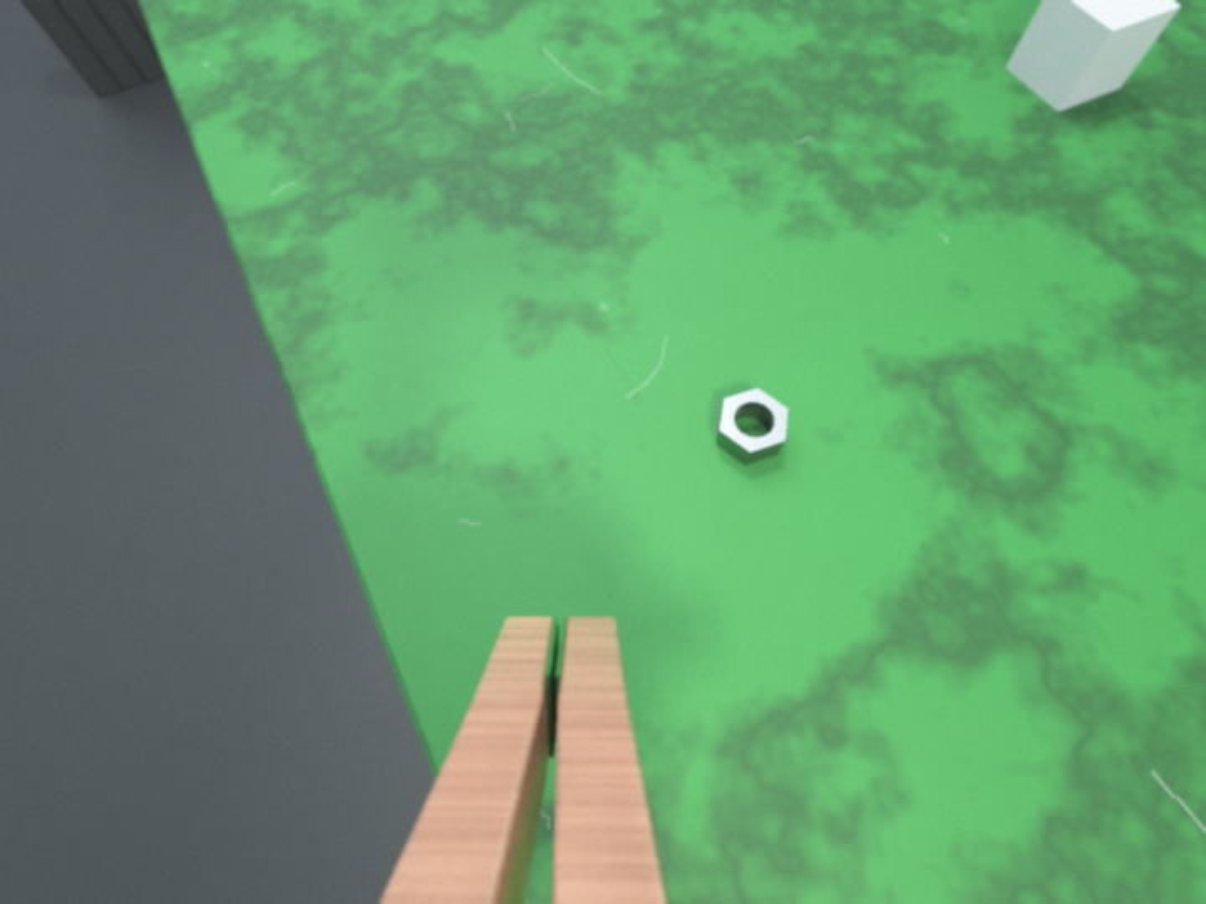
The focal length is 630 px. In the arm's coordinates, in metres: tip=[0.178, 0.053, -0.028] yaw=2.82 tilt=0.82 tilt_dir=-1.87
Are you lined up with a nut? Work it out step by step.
Nut: pixel (752, 410)
Going straight down, the gripper lands at: (579, 682)
Offset right in the image ≈ 0.053 m
Offset up in the image ≈ 0.081 m
Image right, in the arm's axes = (cos(yaw), sin(yaw)) = (cos(2.82), sin(2.82)) = (-0.949, 0.316)
Image up, in the arm's axes = (-sin(yaw), cos(yaw)) = (-0.316, -0.949)
Move = offset right * image right + offset up * image up = 0.053 * (-0.949, 0.316) + 0.081 * (-0.316, -0.949) = (-0.076, -0.060) m
Goal = tip + move = (0.178, 0.053) + (-0.076, -0.060) = (0.102, -0.007) m
Distance to move = sqrt((-0.076)^2 + (-0.060)^2) = 0.097 m
Lined up (within 0.02 m)? 0.097 >= 0.02, so no
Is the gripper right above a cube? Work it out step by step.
Cube: pixel (1086, 46)
Going straight down, the gripper lands at: (579, 682)
Offset right in the image ≈ 0.190 m
Offset up in the image ≈ 0.228 m
Image right, in the arm's axes = (cos(yaw), sin(yaw)) = (cos(2.82), sin(2.82)) = (-0.949, 0.316)
Image up, in the arm's axes = (-sin(yaw), cos(yaw)) = (-0.316, -0.949)
Move = offset right * image right + offset up * image up = 0.190 * (-0.949, 0.316) + 0.228 * (-0.316, -0.949) = (-0.252, -0.156) m
Goal = tip + move = (0.178, 0.053) + (-0.252, -0.156) = (-0.074, -0.103) m
Distance to move = sqrt((-0.252)^2 + (-0.156)^2) = 0.296 m
Lined up (within 0.02 m)? 0.296 >= 0.02, so no
